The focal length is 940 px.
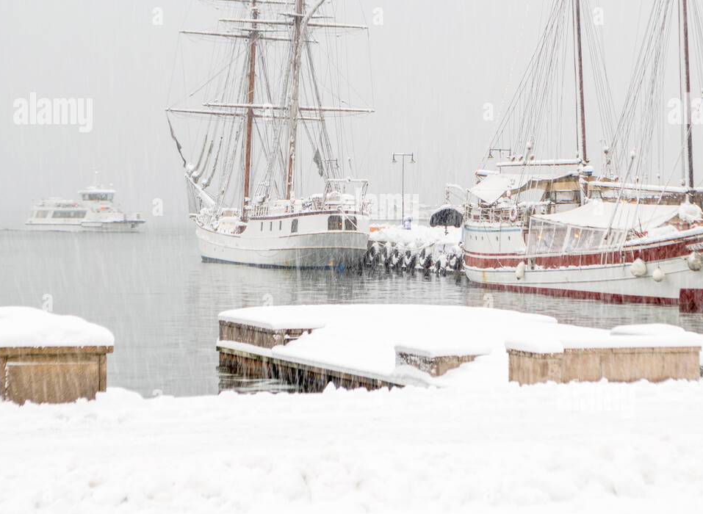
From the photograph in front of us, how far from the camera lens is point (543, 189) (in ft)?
201

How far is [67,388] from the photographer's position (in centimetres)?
978

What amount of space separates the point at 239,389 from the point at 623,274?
3483cm

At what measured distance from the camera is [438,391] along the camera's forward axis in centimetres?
1110

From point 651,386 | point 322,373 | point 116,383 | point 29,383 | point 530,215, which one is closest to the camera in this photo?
point 29,383

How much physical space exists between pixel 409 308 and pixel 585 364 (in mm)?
9884

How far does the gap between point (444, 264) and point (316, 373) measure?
62.9m

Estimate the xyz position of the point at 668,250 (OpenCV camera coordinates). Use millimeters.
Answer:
(16125, -353, 47264)

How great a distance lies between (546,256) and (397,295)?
908cm

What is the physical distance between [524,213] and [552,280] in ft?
21.3

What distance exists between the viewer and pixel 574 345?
11730mm

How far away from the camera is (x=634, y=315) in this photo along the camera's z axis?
141 ft

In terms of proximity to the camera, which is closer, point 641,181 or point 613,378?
point 613,378

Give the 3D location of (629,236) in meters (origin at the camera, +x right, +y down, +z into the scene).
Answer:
(14.98, -1.12, 49.97)

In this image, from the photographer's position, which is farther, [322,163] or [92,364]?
[322,163]

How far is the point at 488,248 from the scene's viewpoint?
201ft

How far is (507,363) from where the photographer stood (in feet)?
41.2

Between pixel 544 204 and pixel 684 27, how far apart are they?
46.7ft

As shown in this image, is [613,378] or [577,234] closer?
[613,378]

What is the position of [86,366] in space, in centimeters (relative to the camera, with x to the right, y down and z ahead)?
(-276, 114, 985)

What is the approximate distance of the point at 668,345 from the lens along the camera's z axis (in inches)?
474

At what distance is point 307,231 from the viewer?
261 feet

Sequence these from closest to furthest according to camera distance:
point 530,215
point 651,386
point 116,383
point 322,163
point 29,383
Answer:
point 29,383, point 651,386, point 116,383, point 530,215, point 322,163
